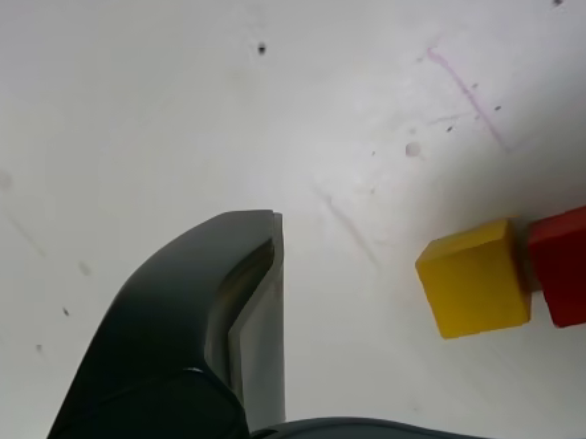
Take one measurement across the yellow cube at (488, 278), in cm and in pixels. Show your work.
Actual span ~ 4.2 cm
Edges: (428, 298), (522, 268)
Span in pixels = sqrt((522 - 428)**2 + (298 - 268)**2) = 99 px
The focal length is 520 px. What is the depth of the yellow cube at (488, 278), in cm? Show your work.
Distance from the camera = focal length * actual span / span in pixels = 520 * 4.2 / 99 = 22.1 cm
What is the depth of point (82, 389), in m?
0.08
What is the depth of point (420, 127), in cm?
24.7
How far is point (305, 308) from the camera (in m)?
0.31
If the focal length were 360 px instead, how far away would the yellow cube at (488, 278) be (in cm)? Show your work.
Distance from the camera = focal length * actual span / span in pixels = 360 * 4.2 / 99 = 15.3 cm
